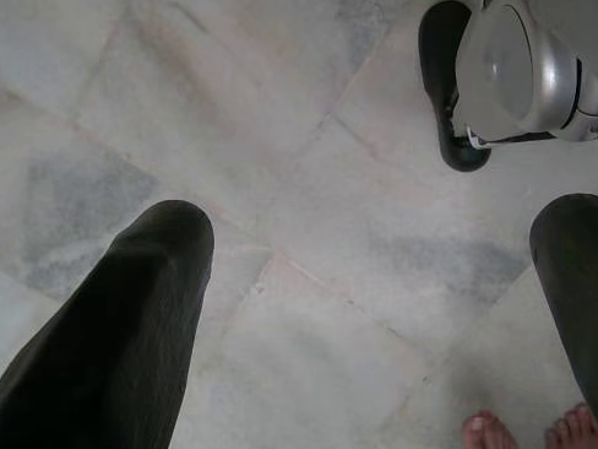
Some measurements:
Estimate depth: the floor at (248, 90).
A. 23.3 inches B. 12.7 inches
A
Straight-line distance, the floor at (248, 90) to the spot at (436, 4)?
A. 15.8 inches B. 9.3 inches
B
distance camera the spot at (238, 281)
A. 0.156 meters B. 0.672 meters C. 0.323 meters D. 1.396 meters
B
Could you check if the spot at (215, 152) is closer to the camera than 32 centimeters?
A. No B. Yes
A
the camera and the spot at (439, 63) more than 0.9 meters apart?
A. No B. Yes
A
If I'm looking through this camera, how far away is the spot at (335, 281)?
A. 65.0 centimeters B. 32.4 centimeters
A
